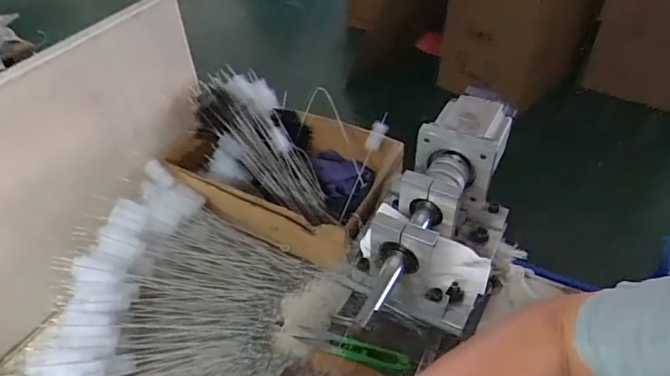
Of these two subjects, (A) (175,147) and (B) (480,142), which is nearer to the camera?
(B) (480,142)

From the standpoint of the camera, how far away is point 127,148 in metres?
0.61

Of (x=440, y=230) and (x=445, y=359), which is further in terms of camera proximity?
(x=440, y=230)

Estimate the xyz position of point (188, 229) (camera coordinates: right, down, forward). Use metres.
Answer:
(-0.182, 0.052, 0.609)

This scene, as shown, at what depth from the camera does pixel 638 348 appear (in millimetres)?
308

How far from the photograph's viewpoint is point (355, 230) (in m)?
0.56

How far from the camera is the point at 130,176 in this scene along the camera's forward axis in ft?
2.04

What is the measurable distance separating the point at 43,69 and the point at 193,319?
30.1 centimetres

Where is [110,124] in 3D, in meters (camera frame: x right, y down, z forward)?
(-0.268, -0.076, 0.586)

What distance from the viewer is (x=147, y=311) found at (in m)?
0.54

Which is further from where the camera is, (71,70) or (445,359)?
(71,70)

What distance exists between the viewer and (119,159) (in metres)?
0.60

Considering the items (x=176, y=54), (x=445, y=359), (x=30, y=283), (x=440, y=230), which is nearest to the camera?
(x=445, y=359)

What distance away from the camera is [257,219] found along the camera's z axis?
0.61 m

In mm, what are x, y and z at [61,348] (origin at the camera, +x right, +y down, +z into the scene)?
(-265, 155, 474)

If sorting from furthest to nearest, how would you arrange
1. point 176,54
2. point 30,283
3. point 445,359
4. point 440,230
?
1. point 176,54
2. point 30,283
3. point 440,230
4. point 445,359

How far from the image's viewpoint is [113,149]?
1.953 feet

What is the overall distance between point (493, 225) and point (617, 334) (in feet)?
0.82

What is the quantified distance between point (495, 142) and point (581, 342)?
0.780 ft

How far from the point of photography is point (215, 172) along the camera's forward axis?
68.9cm

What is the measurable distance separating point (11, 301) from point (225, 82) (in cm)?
37.6

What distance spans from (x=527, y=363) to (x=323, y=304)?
276 mm

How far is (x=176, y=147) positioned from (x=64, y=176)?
6.06 inches
